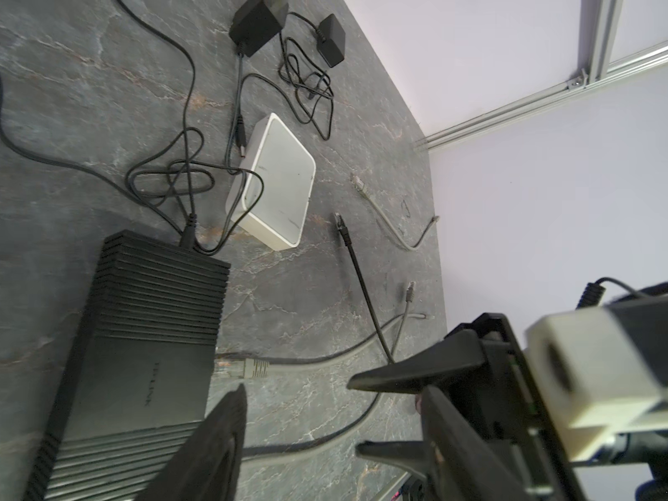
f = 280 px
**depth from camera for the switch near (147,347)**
It's 14.5 cm away.

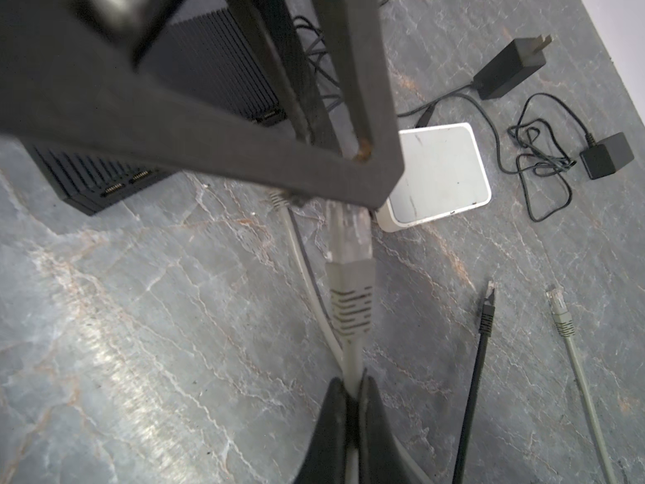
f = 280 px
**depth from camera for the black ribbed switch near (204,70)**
It's 17.6 cm away.

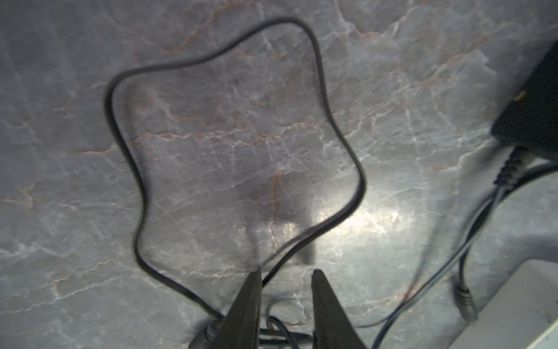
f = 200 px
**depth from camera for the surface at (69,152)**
It's 7.9 cm away.

